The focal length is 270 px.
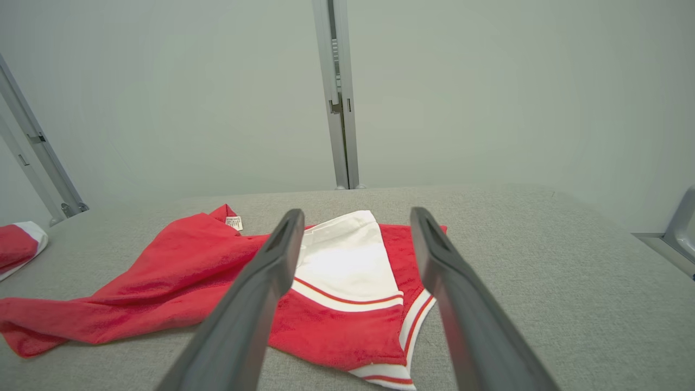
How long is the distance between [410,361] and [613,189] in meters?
0.909

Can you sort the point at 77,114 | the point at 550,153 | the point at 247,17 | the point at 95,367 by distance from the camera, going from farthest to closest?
the point at 77,114, the point at 550,153, the point at 247,17, the point at 95,367

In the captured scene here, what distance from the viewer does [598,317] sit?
0.244 m

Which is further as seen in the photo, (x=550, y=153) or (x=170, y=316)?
(x=550, y=153)

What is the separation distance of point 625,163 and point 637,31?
34.1cm

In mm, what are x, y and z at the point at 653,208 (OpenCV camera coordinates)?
(914, 37, 770)

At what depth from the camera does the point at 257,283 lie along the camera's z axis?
7.4 cm

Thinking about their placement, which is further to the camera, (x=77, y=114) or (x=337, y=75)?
(x=77, y=114)

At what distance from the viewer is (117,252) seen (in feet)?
1.301

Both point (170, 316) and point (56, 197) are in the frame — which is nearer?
point (170, 316)

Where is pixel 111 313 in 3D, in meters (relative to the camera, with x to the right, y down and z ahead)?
(-0.252, 0.124, 0.272)

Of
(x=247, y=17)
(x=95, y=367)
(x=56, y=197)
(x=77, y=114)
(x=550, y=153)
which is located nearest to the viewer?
(x=95, y=367)

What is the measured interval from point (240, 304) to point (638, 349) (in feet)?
1.072

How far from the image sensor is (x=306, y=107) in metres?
0.747

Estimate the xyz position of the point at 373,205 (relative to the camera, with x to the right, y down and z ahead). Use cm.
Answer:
(4.2, 1.7, 46.2)

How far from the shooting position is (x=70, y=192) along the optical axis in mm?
938

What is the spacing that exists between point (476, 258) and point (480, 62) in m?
0.550

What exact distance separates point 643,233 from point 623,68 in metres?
0.535

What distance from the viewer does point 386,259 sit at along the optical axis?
0.301 meters

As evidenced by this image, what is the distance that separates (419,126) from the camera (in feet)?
2.428

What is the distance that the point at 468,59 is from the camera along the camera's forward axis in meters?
0.654

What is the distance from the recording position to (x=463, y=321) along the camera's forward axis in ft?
0.215

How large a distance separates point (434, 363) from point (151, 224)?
0.496m
